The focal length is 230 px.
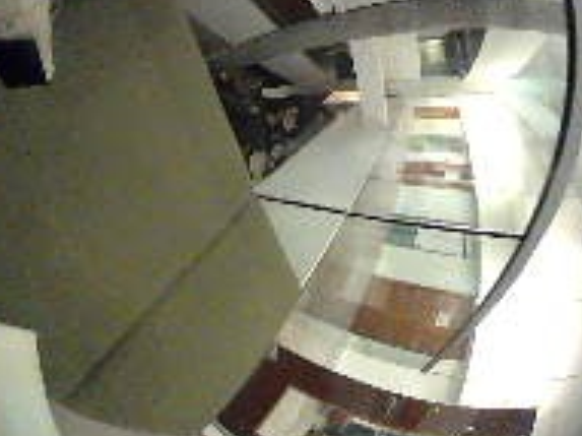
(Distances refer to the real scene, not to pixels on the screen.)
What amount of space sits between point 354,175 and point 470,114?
390.4 cm

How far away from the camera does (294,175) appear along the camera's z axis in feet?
12.732

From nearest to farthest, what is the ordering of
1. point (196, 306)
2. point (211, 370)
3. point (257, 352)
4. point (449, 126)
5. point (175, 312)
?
point (175, 312), point (196, 306), point (211, 370), point (257, 352), point (449, 126)

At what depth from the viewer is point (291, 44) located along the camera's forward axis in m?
3.941

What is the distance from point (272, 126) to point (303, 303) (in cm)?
515.6

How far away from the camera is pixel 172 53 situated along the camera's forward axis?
0.332m

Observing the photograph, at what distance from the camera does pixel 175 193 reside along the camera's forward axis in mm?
425

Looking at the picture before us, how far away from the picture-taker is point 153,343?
43.3 centimetres

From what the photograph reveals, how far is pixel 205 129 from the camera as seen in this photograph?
0.450 metres

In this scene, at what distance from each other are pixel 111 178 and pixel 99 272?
170mm

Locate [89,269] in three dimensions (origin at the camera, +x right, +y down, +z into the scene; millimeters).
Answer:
(-339, 107, 304)

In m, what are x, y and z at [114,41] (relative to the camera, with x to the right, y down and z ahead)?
(-0.300, -0.283, 0.234)

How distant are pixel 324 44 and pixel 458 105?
3.799 m

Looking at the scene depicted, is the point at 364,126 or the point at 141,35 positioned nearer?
the point at 141,35

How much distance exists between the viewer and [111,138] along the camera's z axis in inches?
11.51

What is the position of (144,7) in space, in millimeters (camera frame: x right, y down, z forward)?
(-272, -376, 248)

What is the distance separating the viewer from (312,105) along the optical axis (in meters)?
6.346

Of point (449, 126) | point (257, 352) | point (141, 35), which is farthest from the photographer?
point (449, 126)

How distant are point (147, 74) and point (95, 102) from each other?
0.364 feet

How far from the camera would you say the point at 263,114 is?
554.4cm

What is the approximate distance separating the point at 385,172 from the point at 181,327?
3.755m

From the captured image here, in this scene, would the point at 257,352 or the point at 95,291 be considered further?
the point at 257,352

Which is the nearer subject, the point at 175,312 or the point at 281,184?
the point at 175,312
